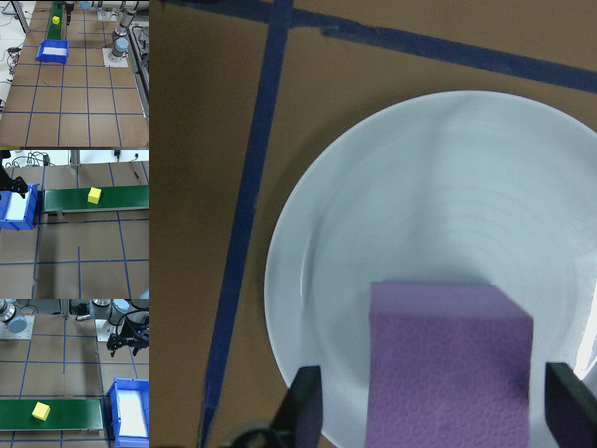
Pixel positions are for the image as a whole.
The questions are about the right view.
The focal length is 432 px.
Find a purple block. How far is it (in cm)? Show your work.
Position in the image: (451, 364)
Edges: (370, 363), (529, 369)
Size in pixels = √((529 - 370)² + (369 - 363)²) = 159 px
True size ≈ 5.9 cm
Distance = focal length × true size / size in pixels = 432 × 5.9 / 159 = 16.0 cm
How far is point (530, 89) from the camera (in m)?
0.212
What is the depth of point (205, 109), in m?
0.218
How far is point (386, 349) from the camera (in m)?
0.161
